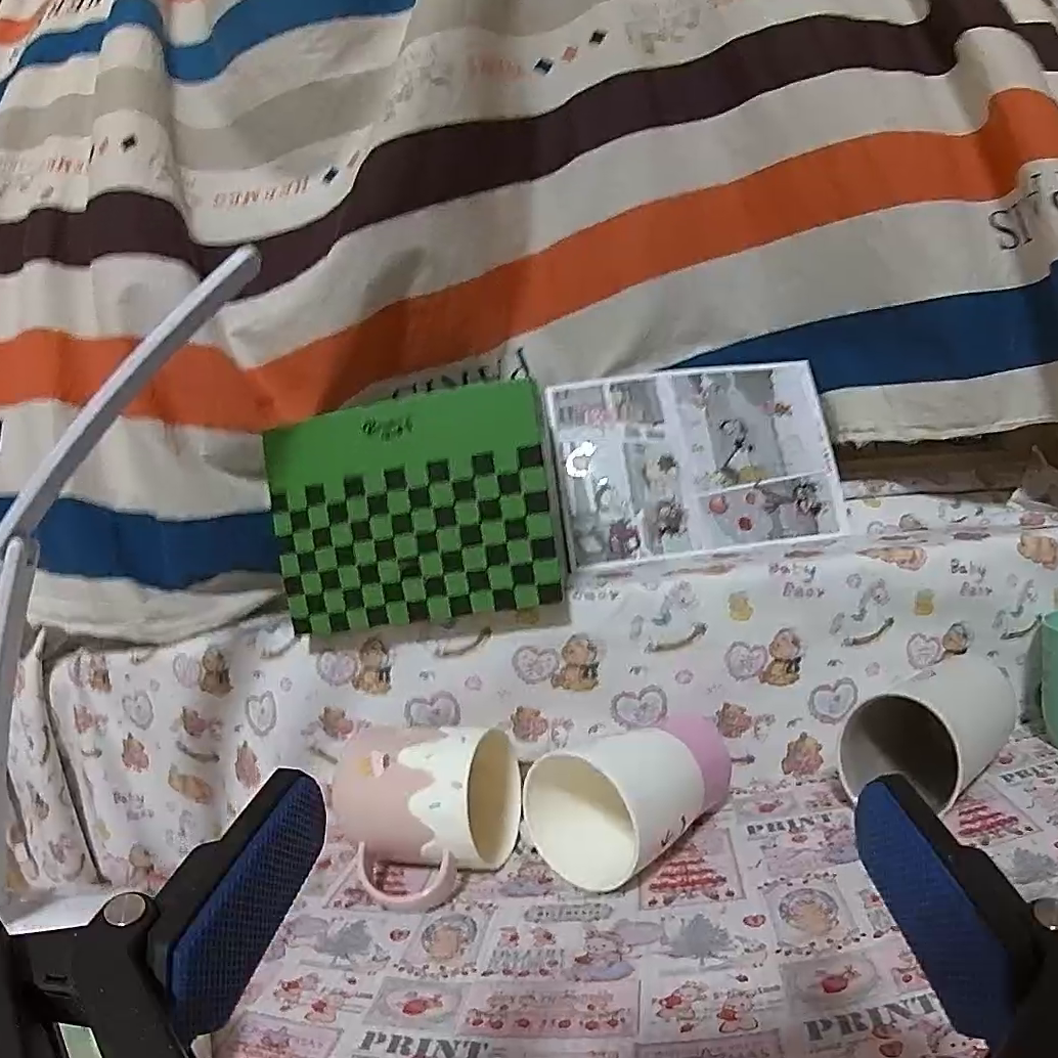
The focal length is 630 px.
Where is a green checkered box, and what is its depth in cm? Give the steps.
Position in the image: (414, 508)
Opposite edges: (396, 400), (432, 620)
Size in the image = √((432 - 396)² + (620 - 400)²) = 223 px
True size ≈ 13.2 cm
Distance = focal length · true size / size in the image = 630 · 13.2 / 223 = 37.3 cm
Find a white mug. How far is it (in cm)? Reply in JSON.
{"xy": [915, 724], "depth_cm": 37.3}
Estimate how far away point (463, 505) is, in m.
0.354
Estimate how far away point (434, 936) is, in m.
0.275
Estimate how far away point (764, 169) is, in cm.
42.1
